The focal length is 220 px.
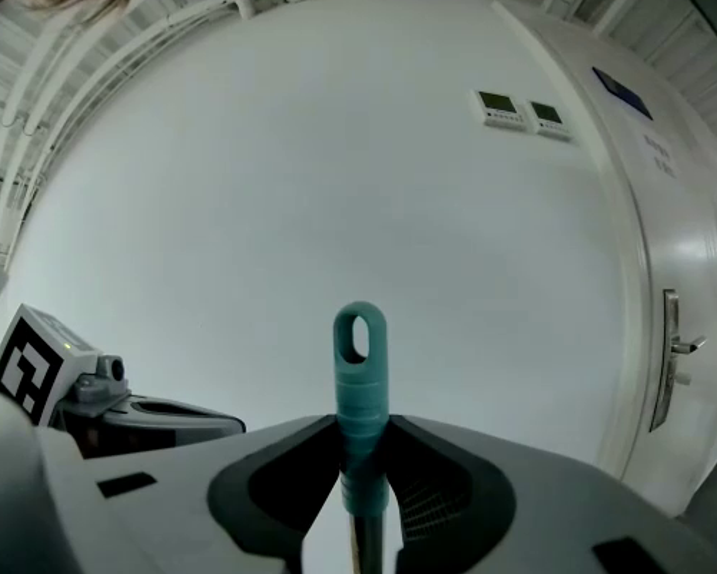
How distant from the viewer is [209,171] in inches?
13.85

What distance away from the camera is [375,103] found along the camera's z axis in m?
0.325

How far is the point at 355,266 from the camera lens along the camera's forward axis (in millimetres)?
297

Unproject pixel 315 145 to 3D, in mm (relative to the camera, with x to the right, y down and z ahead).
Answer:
(-73, -237, 327)

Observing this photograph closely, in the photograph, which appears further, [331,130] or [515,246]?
[331,130]

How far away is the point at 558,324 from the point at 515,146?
30.7 centimetres

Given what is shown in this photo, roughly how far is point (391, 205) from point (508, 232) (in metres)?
0.180

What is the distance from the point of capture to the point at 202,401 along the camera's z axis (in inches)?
11.95

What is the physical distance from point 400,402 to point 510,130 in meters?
0.492

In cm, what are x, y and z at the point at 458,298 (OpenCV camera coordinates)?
(13.7, 1.5, 27.7)

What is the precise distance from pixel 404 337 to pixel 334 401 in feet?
0.442

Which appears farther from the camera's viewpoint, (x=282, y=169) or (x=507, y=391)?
(x=282, y=169)

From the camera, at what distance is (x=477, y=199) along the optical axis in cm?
28.8

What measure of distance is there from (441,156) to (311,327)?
32.6 cm

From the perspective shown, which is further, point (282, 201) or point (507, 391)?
point (282, 201)

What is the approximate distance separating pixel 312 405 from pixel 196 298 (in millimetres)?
263

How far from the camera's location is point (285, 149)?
1.096ft

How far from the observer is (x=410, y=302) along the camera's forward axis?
0.930 ft

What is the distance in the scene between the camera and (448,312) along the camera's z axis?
0.276 metres

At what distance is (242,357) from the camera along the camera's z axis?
30.2 centimetres

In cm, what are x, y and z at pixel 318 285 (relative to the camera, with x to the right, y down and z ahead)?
(-5.6, -0.2, 30.0)
